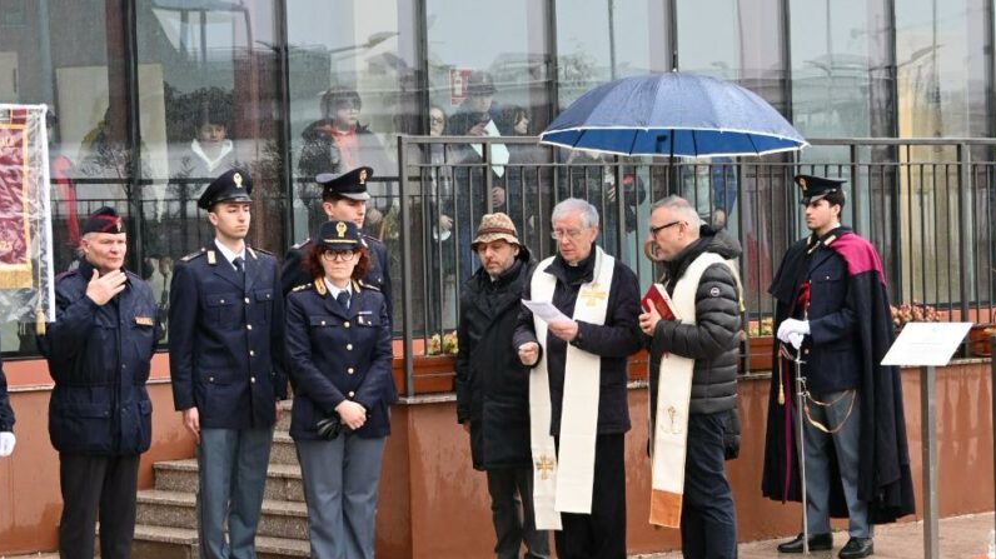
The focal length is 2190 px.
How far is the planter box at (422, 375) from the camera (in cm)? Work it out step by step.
Edge pixels: (393, 377), (455, 374)
Actual size ≈ 30.6 cm
Size in pixels = √((455 - 393)² + (377 - 374)²) = 62 px
Depth = focal length · actual size / size in pixels = 2190 · 30.6 / 62 = 1080.9 cm
